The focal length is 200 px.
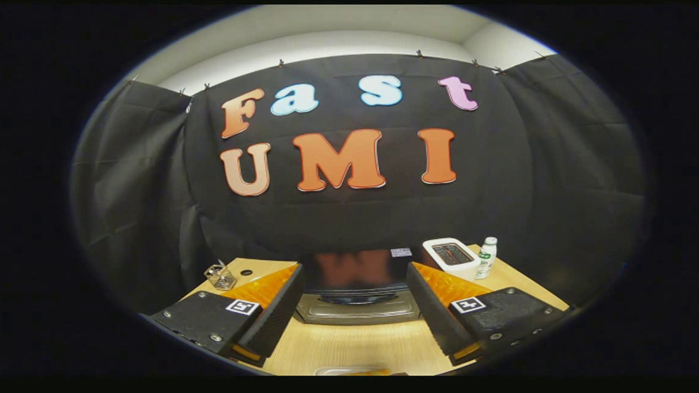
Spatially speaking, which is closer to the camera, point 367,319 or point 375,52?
point 367,319

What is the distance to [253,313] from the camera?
69mm

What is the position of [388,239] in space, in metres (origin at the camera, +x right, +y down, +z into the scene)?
(0.177, 0.230, 0.886)

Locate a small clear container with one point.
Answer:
[220,276]

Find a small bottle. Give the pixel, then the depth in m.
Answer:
(486, 258), 0.502 m

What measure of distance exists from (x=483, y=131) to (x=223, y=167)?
4.439 feet

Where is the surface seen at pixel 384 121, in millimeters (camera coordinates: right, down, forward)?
(148, -371, 791)

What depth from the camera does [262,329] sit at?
64mm

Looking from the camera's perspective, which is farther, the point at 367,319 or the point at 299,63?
the point at 299,63

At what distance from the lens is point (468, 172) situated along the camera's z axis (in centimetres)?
79.2

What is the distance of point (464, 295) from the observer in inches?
3.37

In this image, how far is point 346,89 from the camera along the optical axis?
778 millimetres

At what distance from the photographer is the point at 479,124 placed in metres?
0.74

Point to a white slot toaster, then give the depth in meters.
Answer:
[451,258], 0.514 meters

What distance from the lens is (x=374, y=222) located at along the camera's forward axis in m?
0.88

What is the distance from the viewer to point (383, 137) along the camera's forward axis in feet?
2.65

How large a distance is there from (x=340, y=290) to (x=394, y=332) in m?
0.21

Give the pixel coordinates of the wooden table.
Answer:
(358,348)

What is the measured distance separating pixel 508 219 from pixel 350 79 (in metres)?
1.11

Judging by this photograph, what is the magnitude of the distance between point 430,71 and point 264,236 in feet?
4.20
